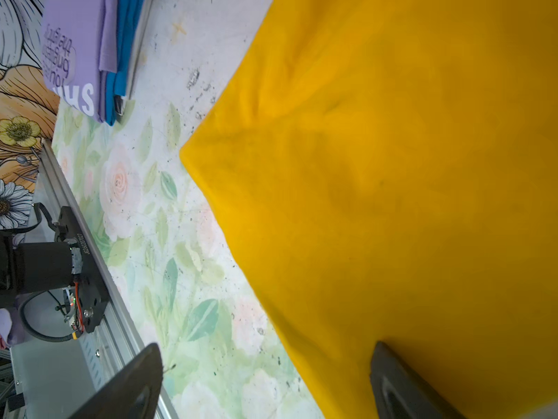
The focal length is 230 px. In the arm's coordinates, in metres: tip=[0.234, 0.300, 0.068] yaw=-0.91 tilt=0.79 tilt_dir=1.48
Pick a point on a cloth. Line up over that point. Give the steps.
Cloth: at (394, 153)
Spot straight below the gripper: (297, 331)
Error right in the image ≈ 0.045 m
Error up in the image ≈ 0.074 m
Image right, in the arm's axes = (cos(yaw), sin(yaw)) = (cos(-0.91), sin(-0.91)) = (0.614, -0.790)
Image up, in the arm's axes = (-sin(yaw), cos(yaw)) = (0.790, 0.614)
Move = error right * image right + error up * image up = 0.045 * (0.614, -0.790) + 0.074 * (0.790, 0.614) = (0.086, 0.010) m
Target = tip + move = (0.234, 0.300) + (0.086, 0.010) = (0.320, 0.310) m
Distance to move = sqrt(0.086^2 + 0.010^2) = 0.087 m
Lined up already (within 0.02 m)? 0.087 >= 0.02, so no
